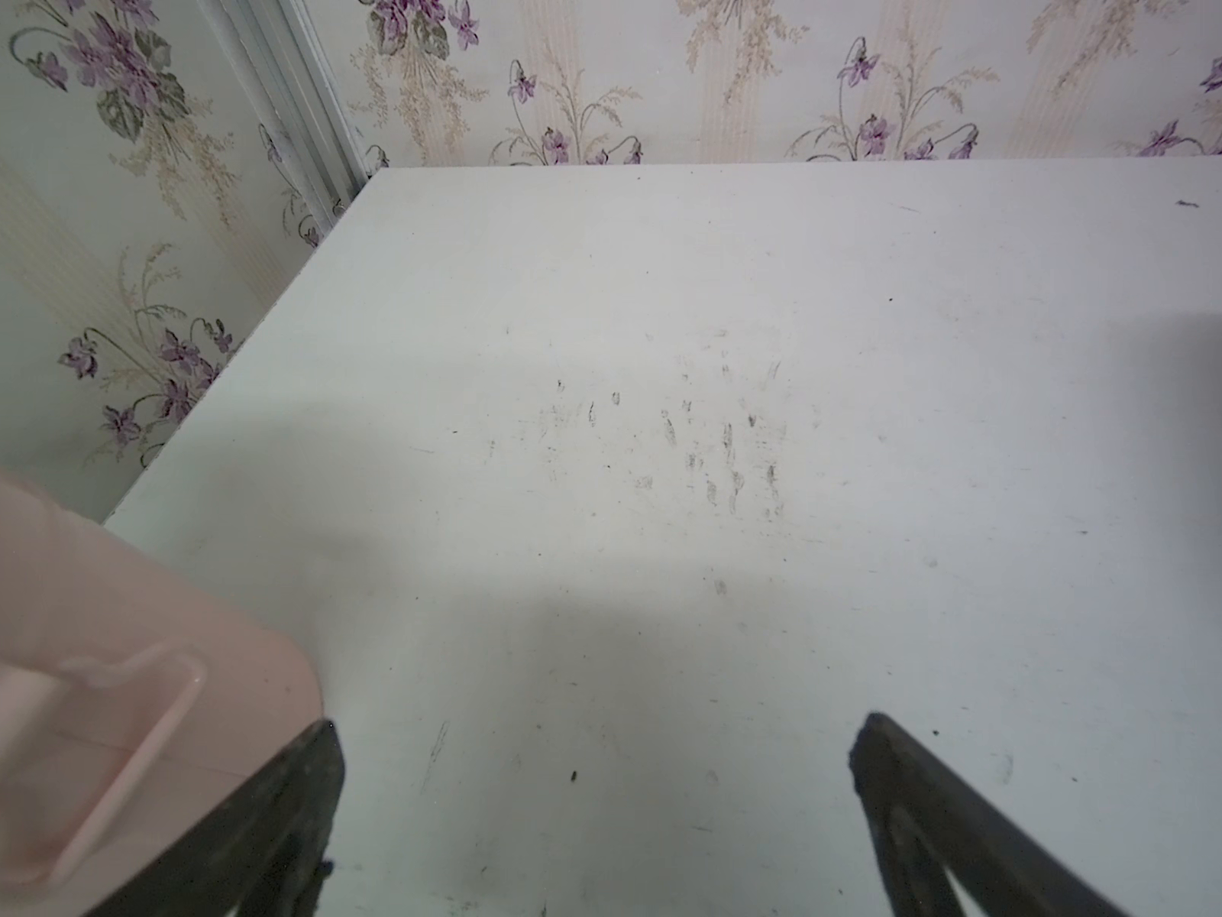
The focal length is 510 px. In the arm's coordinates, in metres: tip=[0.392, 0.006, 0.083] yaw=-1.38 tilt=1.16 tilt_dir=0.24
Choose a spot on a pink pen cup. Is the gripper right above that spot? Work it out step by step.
Pink pen cup: pixel (75, 675)
Going straight down, the gripper lands at: (633, 804)
Error right in the image: about -0.096 m
Error up in the image: about 0.009 m
Image right, in the arm's axes = (cos(yaw), sin(yaw)) = (cos(-1.38), sin(-1.38)) = (0.190, -0.982)
Image up, in the arm's axes = (-sin(yaw), cos(yaw)) = (0.982, 0.190)
Move = error right * image right + error up * image up = -0.096 * (0.190, -0.982) + 0.009 * (0.982, 0.190) = (-0.009, 0.096) m
New position = tip + move = (0.392, 0.006) + (-0.009, 0.096) = (0.383, 0.102) m
Distance to move = sqrt((-0.009)^2 + 0.096^2) = 0.096 m
Lined up (within 0.02 m)? 0.096 >= 0.02, so no
